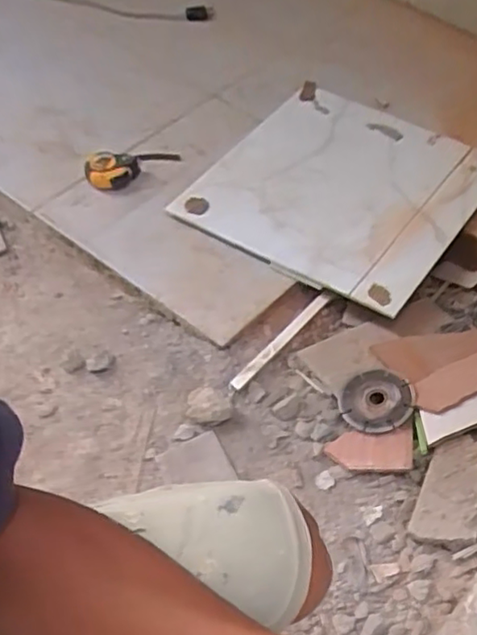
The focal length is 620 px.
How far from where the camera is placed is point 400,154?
3.677 feet

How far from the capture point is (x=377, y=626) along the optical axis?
603 mm

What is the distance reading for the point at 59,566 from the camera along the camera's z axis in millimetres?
327

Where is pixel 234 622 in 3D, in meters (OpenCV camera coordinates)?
(-0.004, 0.162, 0.312)

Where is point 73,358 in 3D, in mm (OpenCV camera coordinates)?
(-234, 68, 966)

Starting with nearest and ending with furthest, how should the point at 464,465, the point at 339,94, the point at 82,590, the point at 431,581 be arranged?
1. the point at 82,590
2. the point at 431,581
3. the point at 464,465
4. the point at 339,94

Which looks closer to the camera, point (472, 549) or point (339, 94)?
point (472, 549)

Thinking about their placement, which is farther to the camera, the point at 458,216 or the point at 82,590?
the point at 458,216

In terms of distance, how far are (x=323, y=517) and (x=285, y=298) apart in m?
0.35

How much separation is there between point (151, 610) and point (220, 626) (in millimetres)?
37

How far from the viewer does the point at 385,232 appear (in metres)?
0.98

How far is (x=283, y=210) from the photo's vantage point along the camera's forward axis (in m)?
1.06

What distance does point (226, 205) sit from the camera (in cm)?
107.9

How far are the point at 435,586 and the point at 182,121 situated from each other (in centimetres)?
95.4

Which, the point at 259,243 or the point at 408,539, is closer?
the point at 408,539

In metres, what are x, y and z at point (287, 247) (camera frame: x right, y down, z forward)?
(0.079, -0.100, 0.996)

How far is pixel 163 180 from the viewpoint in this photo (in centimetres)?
116.0

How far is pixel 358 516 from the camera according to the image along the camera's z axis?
0.71m

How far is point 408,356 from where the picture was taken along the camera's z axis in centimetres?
85.3

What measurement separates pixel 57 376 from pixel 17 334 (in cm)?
12.1

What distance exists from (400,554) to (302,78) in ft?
3.16

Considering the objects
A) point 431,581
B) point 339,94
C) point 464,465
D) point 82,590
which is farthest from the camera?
point 339,94

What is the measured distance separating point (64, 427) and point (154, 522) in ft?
1.71
